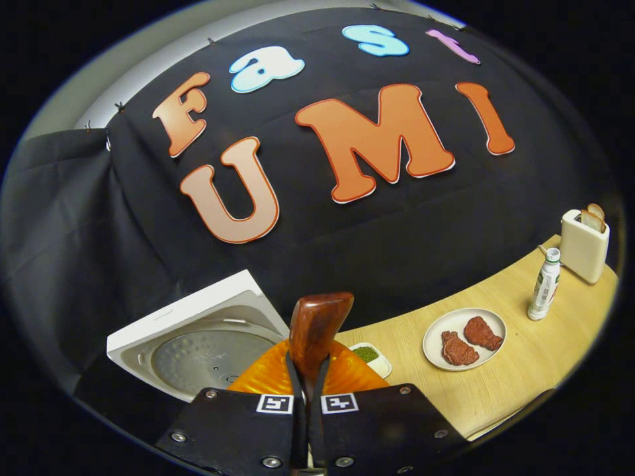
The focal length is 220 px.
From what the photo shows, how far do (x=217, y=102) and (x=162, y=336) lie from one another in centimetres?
67.6

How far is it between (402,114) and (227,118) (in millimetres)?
486

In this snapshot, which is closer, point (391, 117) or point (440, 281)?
point (391, 117)

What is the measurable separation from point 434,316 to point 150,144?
1138 mm

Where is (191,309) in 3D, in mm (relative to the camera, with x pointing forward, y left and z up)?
(152, 112, -72)

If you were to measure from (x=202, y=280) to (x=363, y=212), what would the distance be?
61.8cm

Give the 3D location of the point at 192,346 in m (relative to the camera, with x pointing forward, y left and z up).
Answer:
(0.155, 0.125, -0.125)

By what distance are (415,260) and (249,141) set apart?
2.014 feet

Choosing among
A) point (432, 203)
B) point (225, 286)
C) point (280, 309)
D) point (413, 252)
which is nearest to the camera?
point (225, 286)

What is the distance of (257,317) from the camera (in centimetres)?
17.4

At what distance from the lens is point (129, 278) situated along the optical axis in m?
0.47

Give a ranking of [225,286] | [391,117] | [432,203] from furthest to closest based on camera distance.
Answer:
[432,203] > [391,117] > [225,286]

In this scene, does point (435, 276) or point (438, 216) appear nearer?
point (438, 216)

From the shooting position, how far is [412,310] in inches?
25.27

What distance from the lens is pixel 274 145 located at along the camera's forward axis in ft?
1.61

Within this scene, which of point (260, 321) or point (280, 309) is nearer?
point (260, 321)

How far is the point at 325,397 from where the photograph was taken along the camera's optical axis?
0.194 feet

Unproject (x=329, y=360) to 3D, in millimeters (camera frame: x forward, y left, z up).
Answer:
(94, -8, -75)

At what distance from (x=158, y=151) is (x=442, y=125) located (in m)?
0.91

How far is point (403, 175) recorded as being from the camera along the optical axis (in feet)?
1.62

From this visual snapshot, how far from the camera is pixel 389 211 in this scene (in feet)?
1.75

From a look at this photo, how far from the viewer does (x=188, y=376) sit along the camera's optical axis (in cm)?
15.4

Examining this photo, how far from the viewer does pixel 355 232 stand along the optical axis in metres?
0.56
